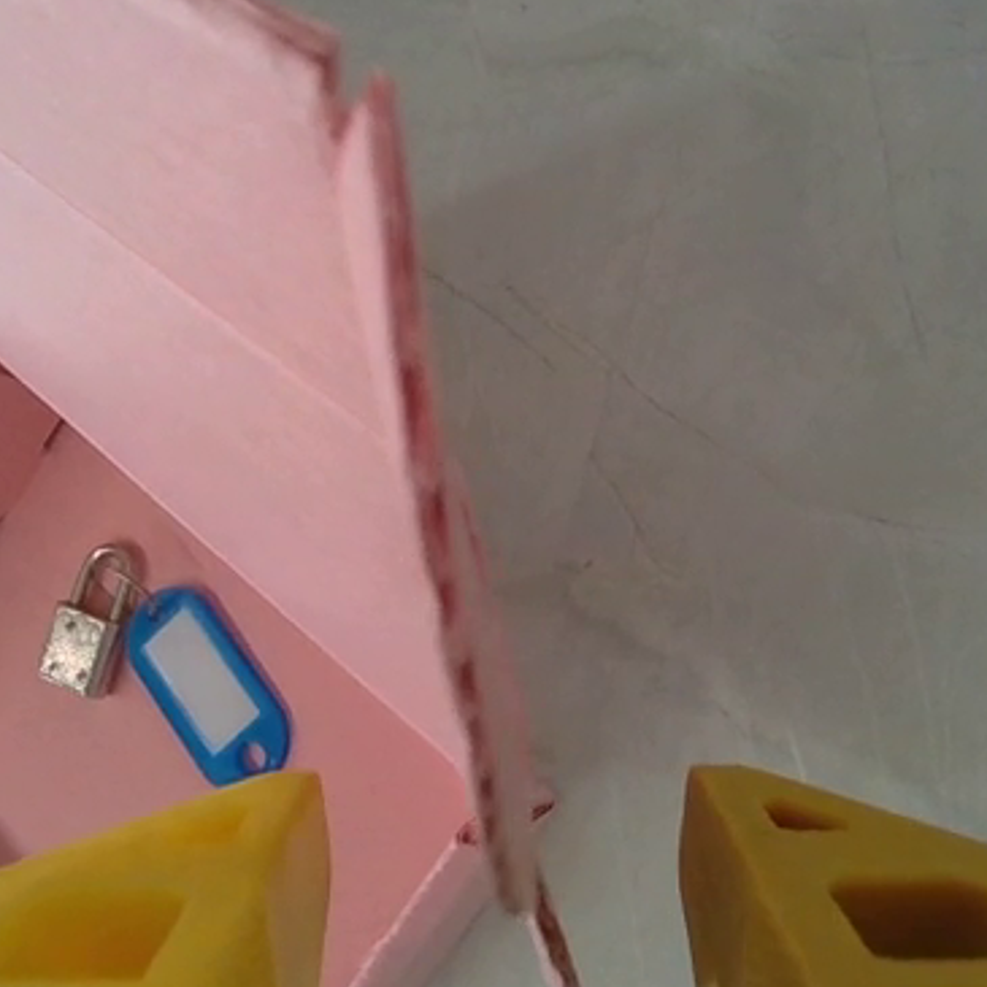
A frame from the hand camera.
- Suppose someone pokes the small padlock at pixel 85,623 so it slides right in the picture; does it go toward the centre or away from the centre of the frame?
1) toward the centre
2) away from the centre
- 1)
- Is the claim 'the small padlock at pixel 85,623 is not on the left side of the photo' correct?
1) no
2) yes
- 1)
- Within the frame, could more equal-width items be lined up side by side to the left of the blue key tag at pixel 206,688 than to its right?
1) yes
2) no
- 2)
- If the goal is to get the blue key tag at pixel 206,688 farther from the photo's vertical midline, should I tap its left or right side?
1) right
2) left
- 1)
